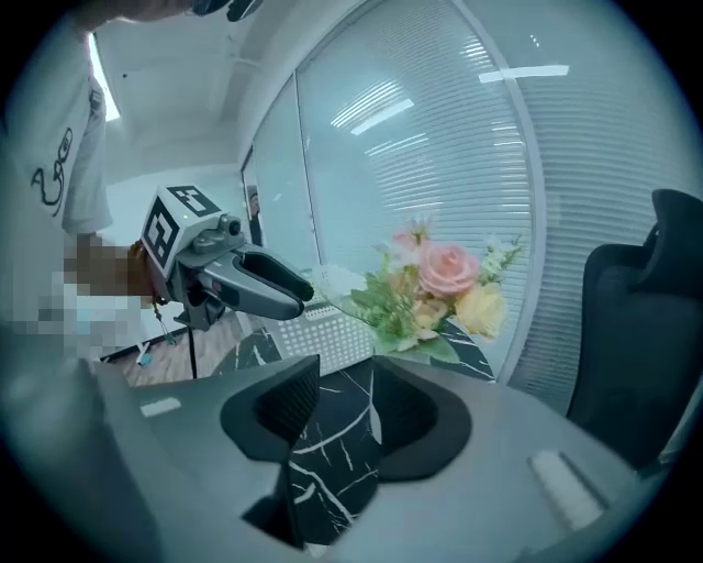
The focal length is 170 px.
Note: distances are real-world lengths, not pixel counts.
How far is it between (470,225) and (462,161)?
21.2cm

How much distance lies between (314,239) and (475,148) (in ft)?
3.261

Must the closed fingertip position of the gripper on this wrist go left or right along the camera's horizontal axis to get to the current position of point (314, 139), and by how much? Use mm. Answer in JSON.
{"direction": "left", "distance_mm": 211}

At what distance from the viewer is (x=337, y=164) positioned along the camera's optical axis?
2.600ft

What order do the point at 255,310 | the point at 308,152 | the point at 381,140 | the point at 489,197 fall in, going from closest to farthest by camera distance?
the point at 255,310 → the point at 489,197 → the point at 381,140 → the point at 308,152

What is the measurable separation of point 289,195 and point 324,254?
61.1 centimetres

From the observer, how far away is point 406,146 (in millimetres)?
518

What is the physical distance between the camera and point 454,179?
447 mm

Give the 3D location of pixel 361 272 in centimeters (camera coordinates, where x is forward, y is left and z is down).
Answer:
(90.7, -6.6, -2.5)

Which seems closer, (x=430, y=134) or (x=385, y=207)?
(x=430, y=134)

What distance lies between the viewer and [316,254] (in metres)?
1.151

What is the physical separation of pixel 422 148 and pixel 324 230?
2.317ft

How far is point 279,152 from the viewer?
115.6cm

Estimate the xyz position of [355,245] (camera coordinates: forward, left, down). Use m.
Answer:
(0.885, -0.029, -0.167)

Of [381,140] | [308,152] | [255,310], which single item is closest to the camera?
[255,310]

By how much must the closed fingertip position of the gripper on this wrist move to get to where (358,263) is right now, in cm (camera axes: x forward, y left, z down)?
(79.9, -5.5, -12.7)

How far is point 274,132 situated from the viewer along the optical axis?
3.769 ft

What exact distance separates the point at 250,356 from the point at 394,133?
1.003m

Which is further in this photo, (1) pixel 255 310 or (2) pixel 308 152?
(2) pixel 308 152

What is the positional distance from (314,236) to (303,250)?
21.9 cm

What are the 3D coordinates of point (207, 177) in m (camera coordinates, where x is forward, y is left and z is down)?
(1.925, 2.288, -1.589)

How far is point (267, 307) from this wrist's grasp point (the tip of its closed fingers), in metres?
0.074

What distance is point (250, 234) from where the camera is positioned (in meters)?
2.585

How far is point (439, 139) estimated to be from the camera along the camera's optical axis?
1.395 feet

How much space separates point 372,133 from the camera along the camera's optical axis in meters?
0.593

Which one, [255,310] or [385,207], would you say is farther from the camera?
[385,207]
